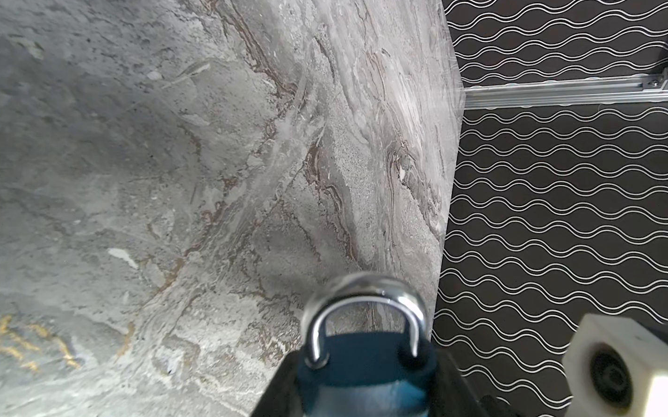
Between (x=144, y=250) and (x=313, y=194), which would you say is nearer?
(x=144, y=250)

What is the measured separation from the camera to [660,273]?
1.574 ft

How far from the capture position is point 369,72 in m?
0.32

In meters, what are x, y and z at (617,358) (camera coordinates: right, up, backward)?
(0.100, -0.049, -0.101)

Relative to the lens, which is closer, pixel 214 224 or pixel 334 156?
pixel 214 224

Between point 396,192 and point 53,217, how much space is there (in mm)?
332

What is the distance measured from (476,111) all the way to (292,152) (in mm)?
676

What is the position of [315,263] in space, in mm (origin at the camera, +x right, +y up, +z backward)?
(-14, -43, -274)

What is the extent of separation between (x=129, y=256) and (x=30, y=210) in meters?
0.04

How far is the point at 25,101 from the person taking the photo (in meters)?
0.12

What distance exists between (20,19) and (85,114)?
0.03 metres

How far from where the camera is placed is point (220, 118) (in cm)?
18.5

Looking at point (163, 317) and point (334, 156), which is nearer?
point (163, 317)

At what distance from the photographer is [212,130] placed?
182mm

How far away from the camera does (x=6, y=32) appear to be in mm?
116

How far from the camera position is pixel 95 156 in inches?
5.53

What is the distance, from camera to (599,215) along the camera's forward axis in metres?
0.55

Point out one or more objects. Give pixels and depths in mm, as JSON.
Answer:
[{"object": "blue padlock", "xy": [356, 367], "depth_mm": 84}]
